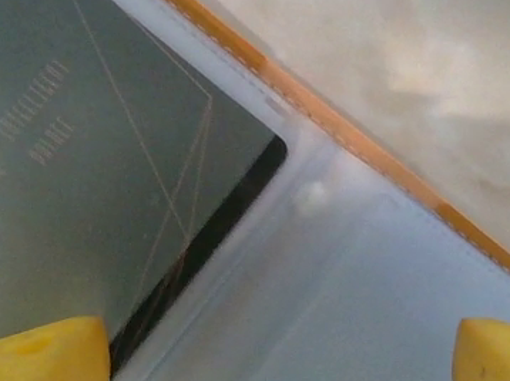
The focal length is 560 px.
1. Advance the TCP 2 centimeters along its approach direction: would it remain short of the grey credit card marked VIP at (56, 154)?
nope
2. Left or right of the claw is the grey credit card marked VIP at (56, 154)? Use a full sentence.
To grasp the grey credit card marked VIP at (56, 154), the jaws have to slide left.
